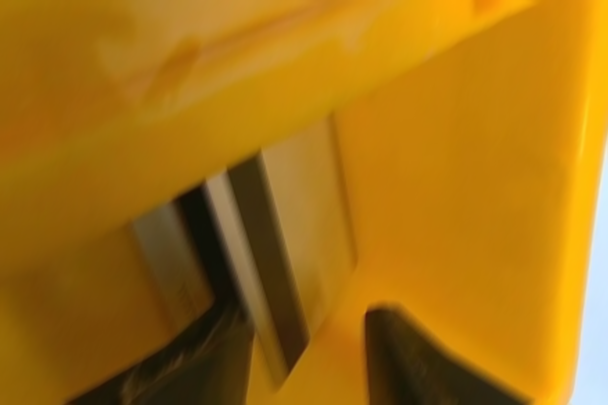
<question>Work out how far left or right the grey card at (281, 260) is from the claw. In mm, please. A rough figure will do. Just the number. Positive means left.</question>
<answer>6</answer>
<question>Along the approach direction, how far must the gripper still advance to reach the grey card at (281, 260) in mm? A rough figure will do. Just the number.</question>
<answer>8</answer>
